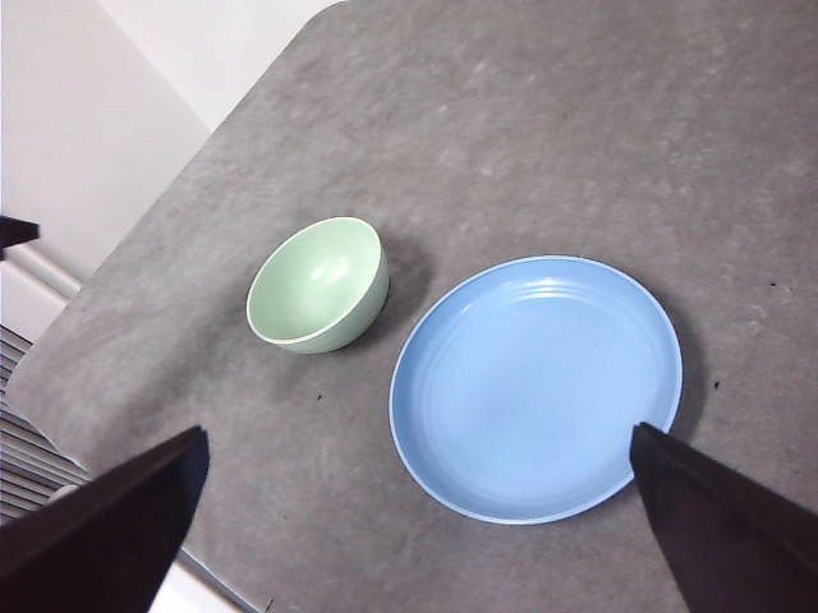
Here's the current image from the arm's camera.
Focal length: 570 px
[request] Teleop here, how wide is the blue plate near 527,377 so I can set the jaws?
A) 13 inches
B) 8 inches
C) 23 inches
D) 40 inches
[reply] B) 8 inches
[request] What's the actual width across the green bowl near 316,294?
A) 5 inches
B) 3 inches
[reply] A) 5 inches
